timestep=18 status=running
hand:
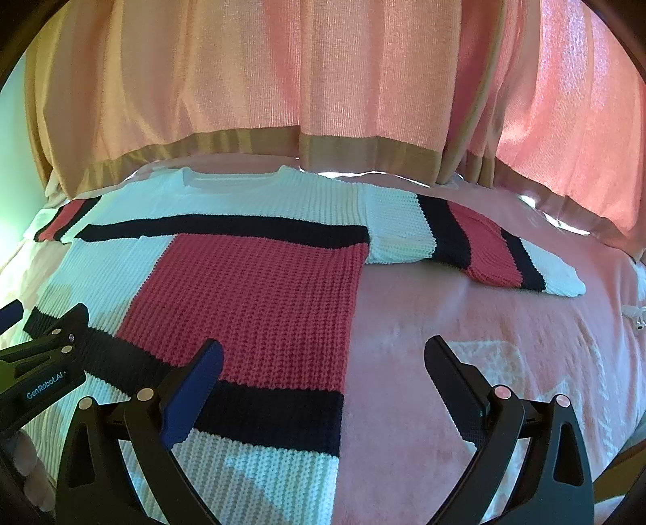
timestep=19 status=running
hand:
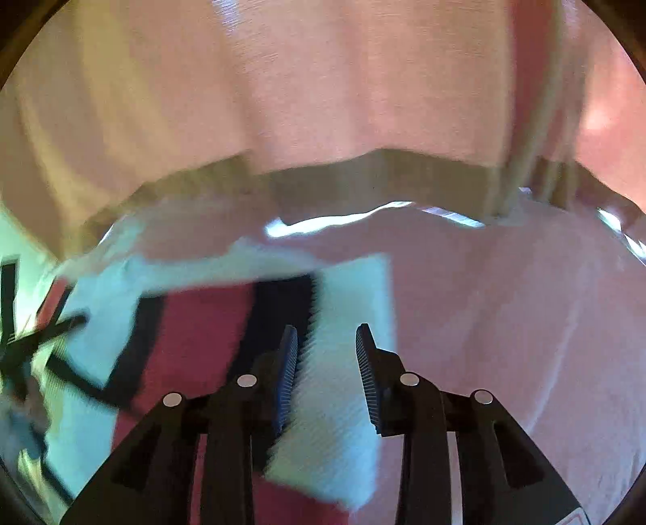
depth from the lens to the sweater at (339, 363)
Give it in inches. 5.9in, roughly.
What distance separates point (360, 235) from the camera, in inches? 9.4in, roughly.
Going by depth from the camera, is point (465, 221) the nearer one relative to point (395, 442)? no
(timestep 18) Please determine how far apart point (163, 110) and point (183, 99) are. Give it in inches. Roughly 1.9in in a straight line.
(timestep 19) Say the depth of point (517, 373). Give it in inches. I'd say 4.8in.
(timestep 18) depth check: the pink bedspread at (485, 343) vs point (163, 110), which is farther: That would be point (163, 110).
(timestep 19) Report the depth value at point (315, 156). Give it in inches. About 8.3in.
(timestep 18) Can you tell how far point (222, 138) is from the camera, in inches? That's 16.6in.
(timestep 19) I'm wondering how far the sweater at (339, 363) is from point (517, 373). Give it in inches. approx 5.0in
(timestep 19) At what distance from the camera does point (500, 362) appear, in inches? Approximately 5.2in.
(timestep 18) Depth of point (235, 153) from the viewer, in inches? 17.7in.
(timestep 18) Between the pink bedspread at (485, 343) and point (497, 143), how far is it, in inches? Approximately 16.7in.
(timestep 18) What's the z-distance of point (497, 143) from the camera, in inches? About 14.8in from the camera.
